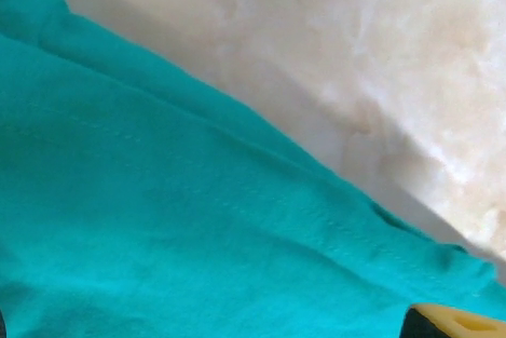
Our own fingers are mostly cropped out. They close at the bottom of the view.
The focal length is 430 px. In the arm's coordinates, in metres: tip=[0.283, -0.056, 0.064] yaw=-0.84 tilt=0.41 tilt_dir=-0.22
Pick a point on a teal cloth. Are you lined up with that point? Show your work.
Teal cloth: at (140, 229)
Spot straight below the gripper: (156, 250)
Error right in the image ≈ -0.005 m
Error up in the image ≈ 0.008 m
Image right, in the arm's axes = (cos(yaw), sin(yaw)) = (cos(-0.84), sin(-0.84)) = (0.667, -0.745)
Image up, in the arm's axes = (-sin(yaw), cos(yaw)) = (0.745, 0.667)
Move = error right · image right + error up · image up = -0.005 · (0.667, -0.745) + 0.008 · (0.745, 0.667) = (0.003, 0.009) m
Target = tip + move = (0.283, -0.056) + (0.003, 0.009) = (0.286, -0.047) m
Distance to move = √(0.003² + 0.009²) = 0.009 m
Lined up (within 0.02 m)? 0.009 < 0.02, so yes
